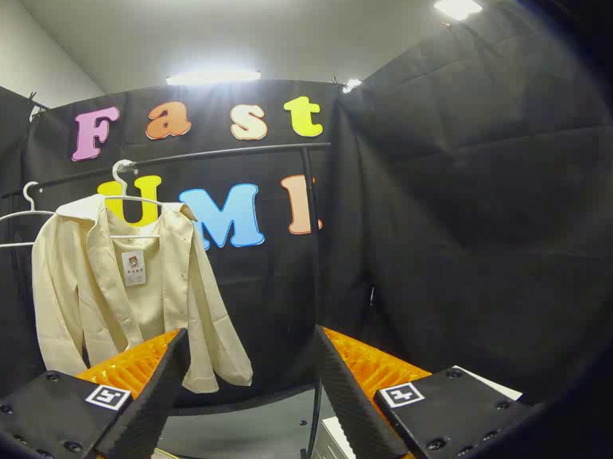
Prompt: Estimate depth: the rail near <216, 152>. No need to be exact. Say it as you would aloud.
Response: four hundred eighty-six millimetres

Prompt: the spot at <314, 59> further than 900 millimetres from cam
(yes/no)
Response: yes

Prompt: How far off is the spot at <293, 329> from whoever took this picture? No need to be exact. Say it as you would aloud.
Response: one thousand one hundred fifty millimetres

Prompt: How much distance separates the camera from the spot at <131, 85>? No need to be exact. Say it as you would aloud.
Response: two thousand one hundred forty-five millimetres

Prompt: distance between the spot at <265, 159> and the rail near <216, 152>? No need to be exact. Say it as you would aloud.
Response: six hundred sixty-nine millimetres

